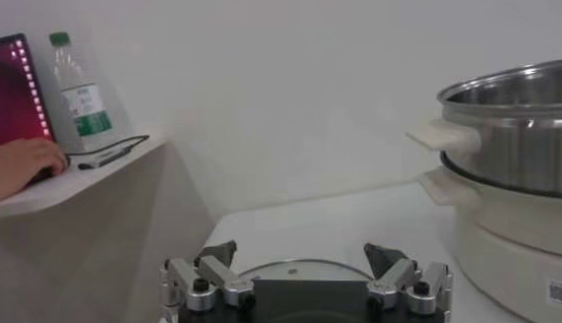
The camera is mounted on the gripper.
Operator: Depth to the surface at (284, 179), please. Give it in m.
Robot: 0.741
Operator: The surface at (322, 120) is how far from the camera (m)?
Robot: 0.694
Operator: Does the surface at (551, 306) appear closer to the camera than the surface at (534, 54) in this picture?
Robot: yes
